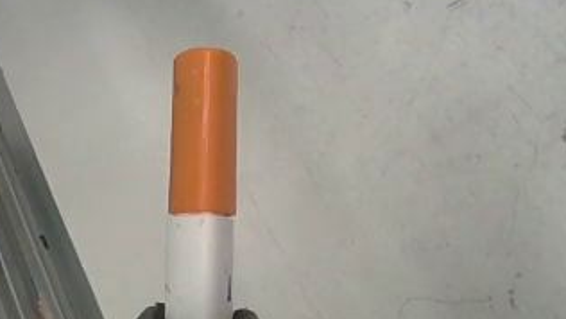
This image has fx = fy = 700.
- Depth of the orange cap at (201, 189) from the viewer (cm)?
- Relative to the camera, the orange cap at (201, 189) sits at a depth of 12.6 centimetres.
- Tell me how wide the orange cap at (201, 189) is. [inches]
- The estimated width of the orange cap at (201, 189) is 0.5 inches.
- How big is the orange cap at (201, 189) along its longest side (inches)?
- The actual length of the orange cap at (201, 189) is close to 1.2 inches.
